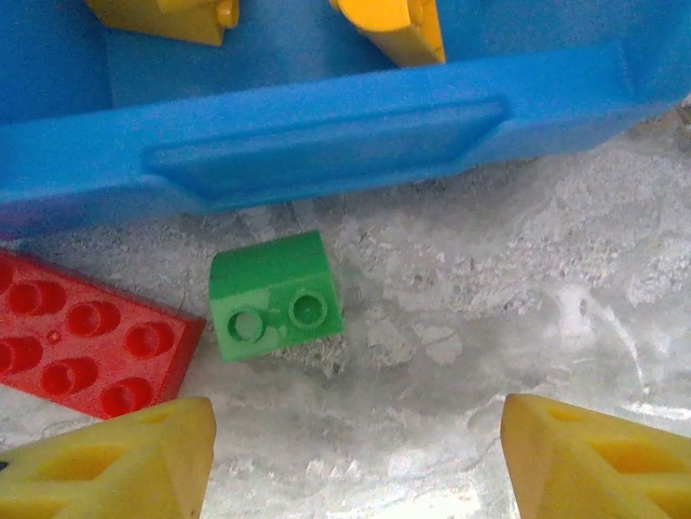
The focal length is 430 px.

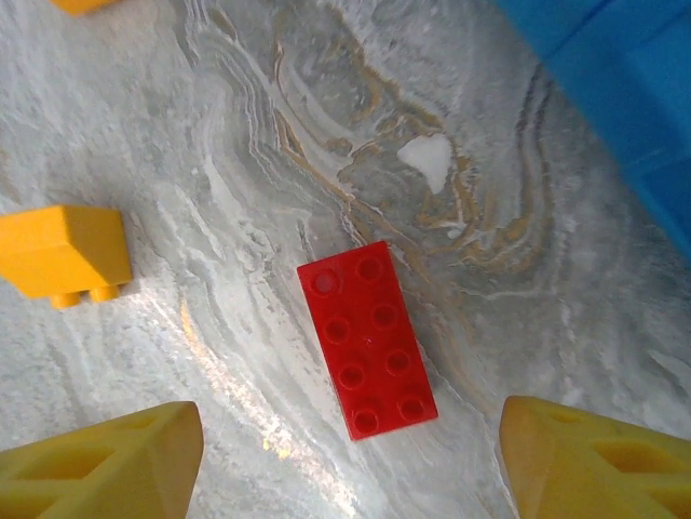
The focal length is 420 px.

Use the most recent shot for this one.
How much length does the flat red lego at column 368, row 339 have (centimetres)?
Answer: 6.3 cm, roughly.
